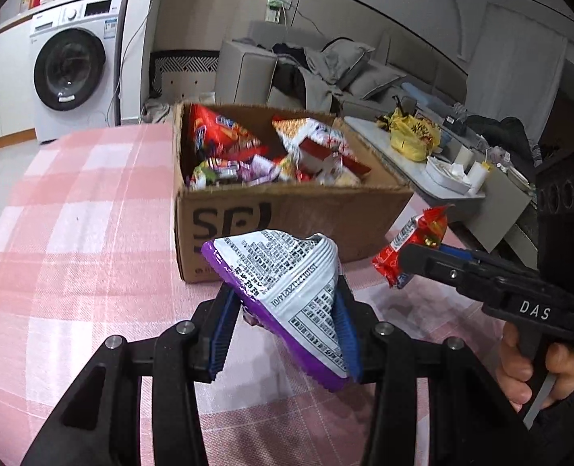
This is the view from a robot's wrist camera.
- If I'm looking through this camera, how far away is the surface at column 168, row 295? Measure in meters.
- 0.238 meters
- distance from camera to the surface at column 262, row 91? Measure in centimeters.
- 132.4 centimeters
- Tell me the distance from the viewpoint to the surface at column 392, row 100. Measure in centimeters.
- 211.3 centimeters
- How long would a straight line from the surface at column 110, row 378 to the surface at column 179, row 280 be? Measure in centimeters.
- 21.6 centimeters
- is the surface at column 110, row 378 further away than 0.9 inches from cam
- yes
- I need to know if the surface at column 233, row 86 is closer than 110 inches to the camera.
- yes
